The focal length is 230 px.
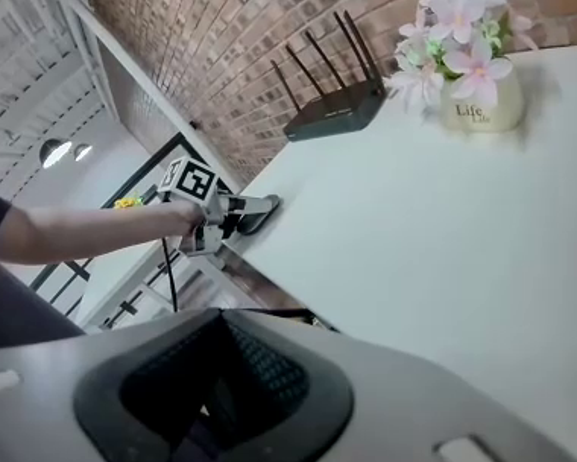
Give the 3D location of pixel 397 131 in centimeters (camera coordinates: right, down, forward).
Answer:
(21.0, -17.6, 40.4)

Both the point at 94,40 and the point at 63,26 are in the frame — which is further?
the point at 94,40

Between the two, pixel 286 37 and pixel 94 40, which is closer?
pixel 286 37

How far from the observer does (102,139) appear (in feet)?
9.08

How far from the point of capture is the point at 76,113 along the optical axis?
2381 millimetres

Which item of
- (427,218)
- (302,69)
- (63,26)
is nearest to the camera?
(427,218)

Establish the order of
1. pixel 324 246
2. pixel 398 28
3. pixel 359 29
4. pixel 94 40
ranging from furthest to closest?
pixel 94 40, pixel 359 29, pixel 398 28, pixel 324 246

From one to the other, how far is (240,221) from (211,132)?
4.980 feet

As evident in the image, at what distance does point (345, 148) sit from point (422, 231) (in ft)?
0.89

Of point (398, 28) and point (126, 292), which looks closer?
point (398, 28)

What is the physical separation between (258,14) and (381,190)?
2.390 feet

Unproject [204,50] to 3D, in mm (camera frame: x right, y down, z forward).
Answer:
(-370, -886, 859)

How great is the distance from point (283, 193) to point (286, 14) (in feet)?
1.90

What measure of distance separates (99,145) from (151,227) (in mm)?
4019

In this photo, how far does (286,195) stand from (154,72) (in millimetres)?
1770

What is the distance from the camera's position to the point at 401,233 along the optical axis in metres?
0.28

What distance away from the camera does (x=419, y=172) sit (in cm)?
31.8

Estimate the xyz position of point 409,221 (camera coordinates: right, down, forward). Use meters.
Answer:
(0.149, -0.009, 0.283)

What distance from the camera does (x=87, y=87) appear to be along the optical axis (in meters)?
2.29

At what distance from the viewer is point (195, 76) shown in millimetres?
1099

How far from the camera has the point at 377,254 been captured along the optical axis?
0.921 feet

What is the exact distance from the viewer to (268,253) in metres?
0.39

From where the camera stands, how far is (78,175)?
104.96 inches
